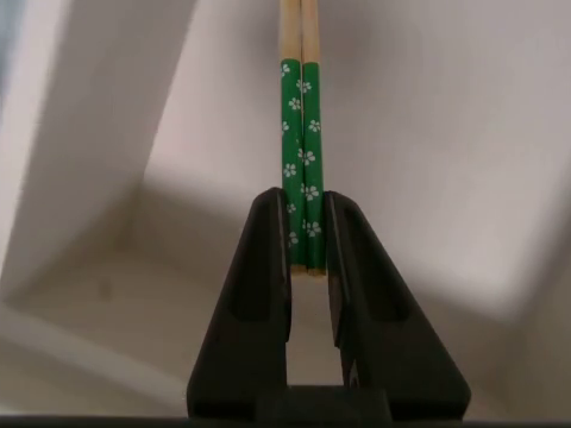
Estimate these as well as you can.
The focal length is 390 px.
From where the camera is, is the surface at <150, 268> the more distant one compared to the surface at <86, 218>?
Answer: Yep
How far is the surface at <512, 255> from me, looking through this camera? Measure in millimetres.
Answer: 327 mm
For this photo, is the surface at <544, 44> or the surface at <7, 313> closer to the camera?
Answer: The surface at <7, 313>
Range to the surface at <378, 201>? Measure in millimetres.
Answer: 326 mm
How far from the camera would you say the surface at <111, 140> is? Measure in millimetres.
Answer: 252 mm
